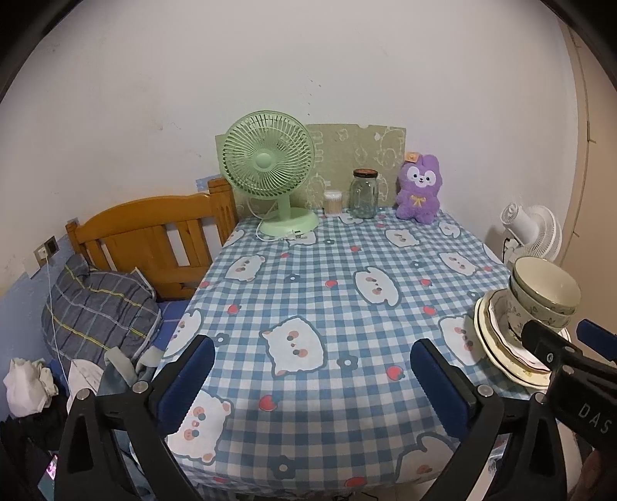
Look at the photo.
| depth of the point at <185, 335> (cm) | 33 |
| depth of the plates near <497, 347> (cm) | 22 |
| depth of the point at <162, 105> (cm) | 52 |
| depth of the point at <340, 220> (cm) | 67 |
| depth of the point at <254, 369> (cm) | 29 |
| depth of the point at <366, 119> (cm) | 59 |
